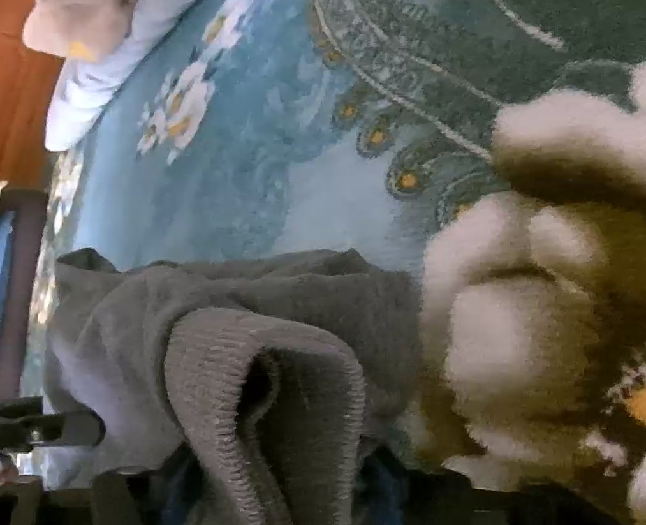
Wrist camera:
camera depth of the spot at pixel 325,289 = 12.2 cm
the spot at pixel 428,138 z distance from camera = 16.0 cm
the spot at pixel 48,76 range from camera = 104.8 cm
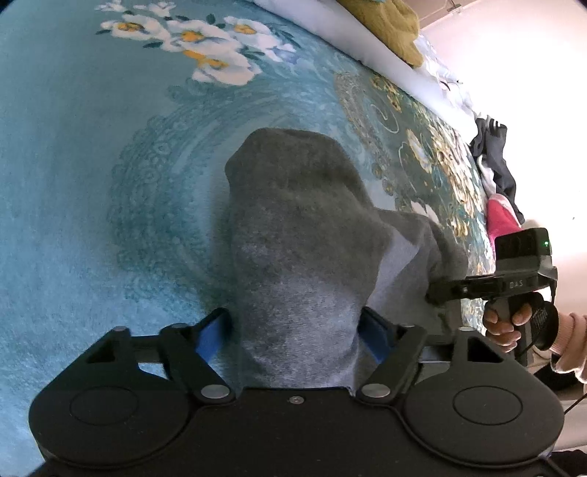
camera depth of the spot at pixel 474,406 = 4.5 cm
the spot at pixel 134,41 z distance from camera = 15.1 cm
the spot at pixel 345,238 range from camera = 12.1 cm
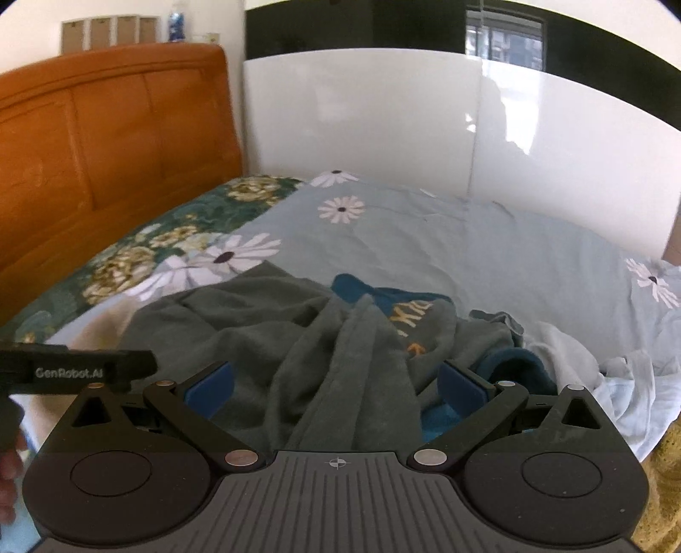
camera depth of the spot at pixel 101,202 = 69.7 cm
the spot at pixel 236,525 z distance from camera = 3.8 cm
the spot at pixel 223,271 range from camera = 56.9 cm
